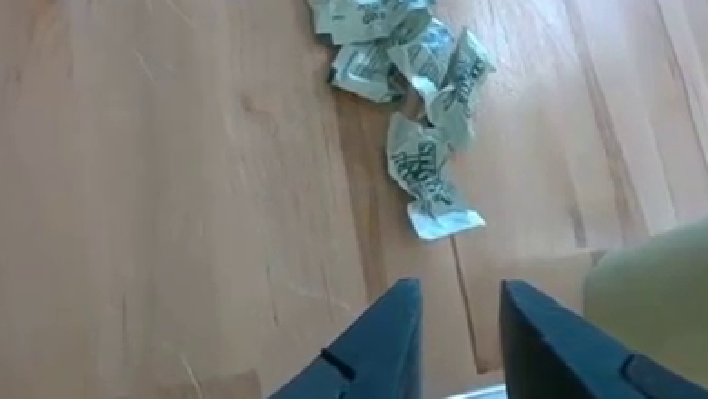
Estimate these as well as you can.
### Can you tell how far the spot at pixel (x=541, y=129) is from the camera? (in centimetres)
Approx. 28.5 centimetres

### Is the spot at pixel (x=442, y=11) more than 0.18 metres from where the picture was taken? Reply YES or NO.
YES

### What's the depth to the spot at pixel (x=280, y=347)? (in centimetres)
Approx. 19.0 centimetres

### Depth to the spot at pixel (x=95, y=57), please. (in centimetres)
Approx. 18.7 centimetres

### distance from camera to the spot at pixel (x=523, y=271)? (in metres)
Approx. 0.253 metres

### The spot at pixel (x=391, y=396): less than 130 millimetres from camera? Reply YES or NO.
YES

